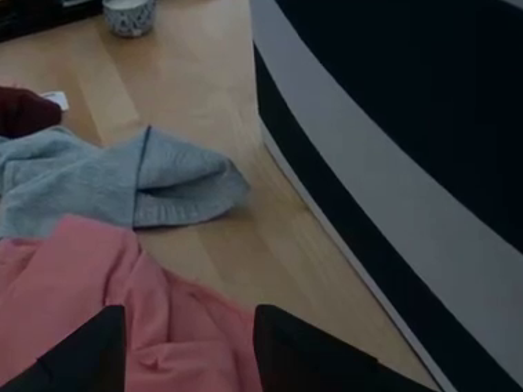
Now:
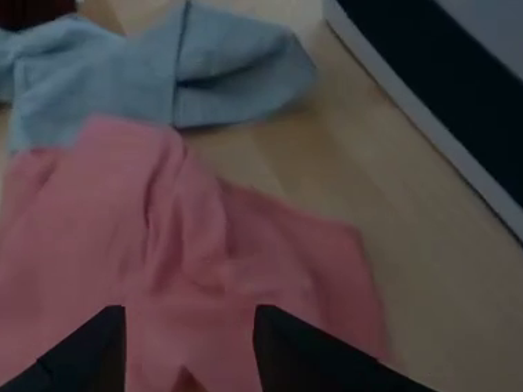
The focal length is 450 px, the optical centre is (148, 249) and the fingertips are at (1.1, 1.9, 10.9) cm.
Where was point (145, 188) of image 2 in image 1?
[105, 278]
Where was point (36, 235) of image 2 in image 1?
[12, 313]
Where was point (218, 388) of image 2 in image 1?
out of view
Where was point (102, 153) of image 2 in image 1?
[72, 248]
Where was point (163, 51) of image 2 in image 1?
[127, 165]
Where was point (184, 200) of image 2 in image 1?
[135, 290]
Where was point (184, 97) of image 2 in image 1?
[143, 202]
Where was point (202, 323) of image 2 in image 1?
out of view
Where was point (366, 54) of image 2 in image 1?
[290, 175]
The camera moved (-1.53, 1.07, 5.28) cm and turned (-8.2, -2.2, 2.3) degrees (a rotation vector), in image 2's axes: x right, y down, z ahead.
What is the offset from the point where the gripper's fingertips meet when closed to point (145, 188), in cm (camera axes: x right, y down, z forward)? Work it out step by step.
In image 1: (105, 278)
Lens distortion: small
With the camera's turn undone = (105, 278) rotated by (8.2, 2.2, -2.3) degrees = (122, 215)
Parallax in y = 215 - 188 = 27 px
Pixels from centre = 215 - 249 = -34 px
Depth = (focal length * move down - pixels from centre * move ahead) / parallax = (450 * 1.07 - (-34) * 5.28) / 27 = (481.5 - (-179.52)) / 27 = 661.02 / 27 = 24.5 cm
Right of the camera = (x - centre x) * depth / focal length = (145 - 148) * 24.5 / 450 = -0.2 cm
Down from the camera = (y - centre y) * depth / focal length = (188 - 249) * 24.5 / 450 = -3.3 cm
Offset = (right, down, depth) - fingertips = (-0.2, -3.3, 24.5) - (1.1, 1.9, 10.9) = (-1.3, -5.2, 13.6) cm
Would closing now pinch that exact spot? no
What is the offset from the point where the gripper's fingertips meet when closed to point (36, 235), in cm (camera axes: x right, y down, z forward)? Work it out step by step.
In image 1: (12, 313)
Lens distortion: small
With the camera's turn undone = (12, 313) rotated by (8.2, 2.2, -2.3) degrees = (33, 253)
Parallax in y = 253 - 235 = 18 px
Pixels from centre = 253 - 249 = 4 px
Depth = (focal length * move down - pixels from centre * move ahead) / parallax = (450 * 1.07 - 4 * 5.28) / 18 = (481.5 - 21.12) / 18 = 460.38 / 18 = 25.6 cm
Right of the camera = (x - centre x) * depth / focal length = (36 - 148) * 25.6 / 450 = -6.4 cm
Down from the camera = (y - centre y) * depth / focal length = (235 - 249) * 25.6 / 450 = -0.8 cm
Offset = (right, down, depth) - fingertips = (-6.4, -0.8, 25.6) - (1.1, 1.9, 10.9) = (-7.5, -2.7, 14.7) cm
Would closing now pinch that exact spot? no
